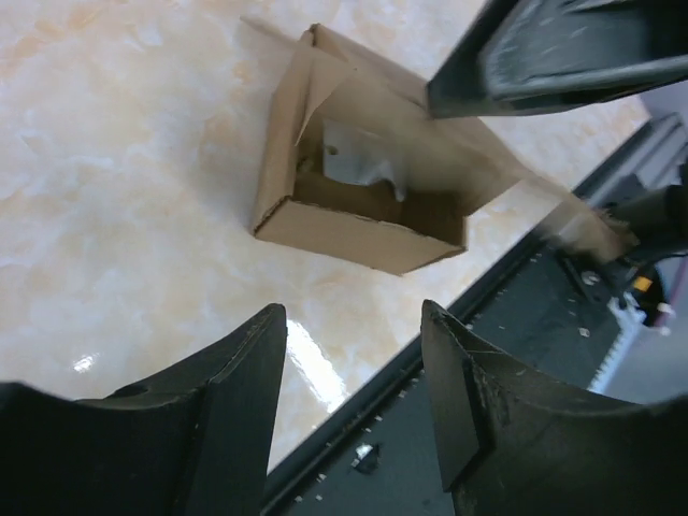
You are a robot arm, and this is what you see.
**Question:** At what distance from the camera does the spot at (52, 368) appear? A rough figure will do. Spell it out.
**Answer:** seven inches

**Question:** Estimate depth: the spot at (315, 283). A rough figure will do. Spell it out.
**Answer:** ten inches

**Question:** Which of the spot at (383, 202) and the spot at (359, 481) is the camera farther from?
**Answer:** the spot at (383, 202)

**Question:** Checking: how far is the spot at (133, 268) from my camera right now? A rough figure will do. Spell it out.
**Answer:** eight inches

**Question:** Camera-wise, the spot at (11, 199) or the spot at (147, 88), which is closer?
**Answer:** the spot at (11, 199)

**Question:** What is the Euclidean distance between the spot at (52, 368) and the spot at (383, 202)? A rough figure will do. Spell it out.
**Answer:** eight inches

